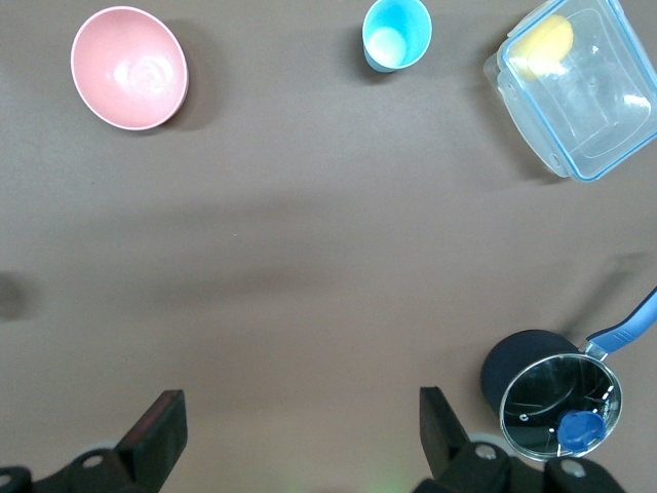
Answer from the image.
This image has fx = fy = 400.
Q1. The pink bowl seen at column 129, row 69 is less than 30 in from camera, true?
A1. yep

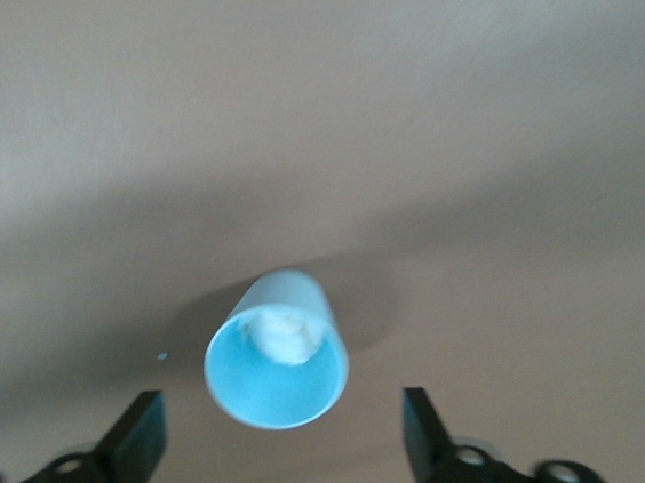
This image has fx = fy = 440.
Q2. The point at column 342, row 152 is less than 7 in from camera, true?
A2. nope

